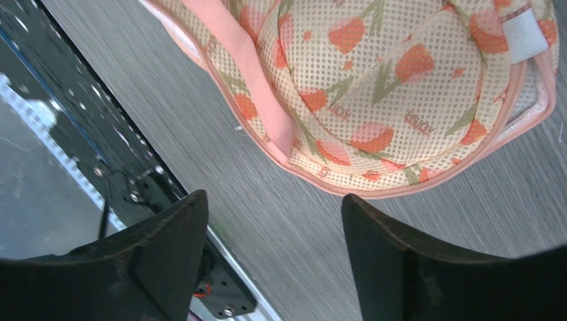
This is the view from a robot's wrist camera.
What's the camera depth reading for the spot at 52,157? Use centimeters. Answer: 33.8 cm
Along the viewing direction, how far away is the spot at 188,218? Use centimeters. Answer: 11.9 cm
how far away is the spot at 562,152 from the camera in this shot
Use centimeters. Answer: 18.6 cm
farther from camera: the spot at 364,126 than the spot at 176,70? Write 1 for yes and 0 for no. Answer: 0
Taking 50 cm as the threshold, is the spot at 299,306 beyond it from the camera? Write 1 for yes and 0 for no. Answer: 0
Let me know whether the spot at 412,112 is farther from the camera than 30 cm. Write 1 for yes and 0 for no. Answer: 0
